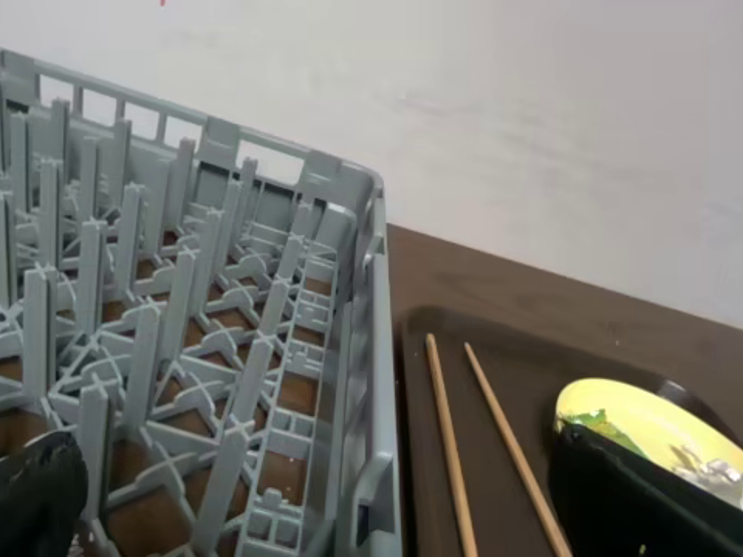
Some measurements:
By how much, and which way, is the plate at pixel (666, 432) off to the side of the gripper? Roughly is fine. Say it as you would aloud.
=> Twenty-nine centimetres to the right.
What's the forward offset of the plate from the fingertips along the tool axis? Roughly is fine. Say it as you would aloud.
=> Twenty-four centimetres.
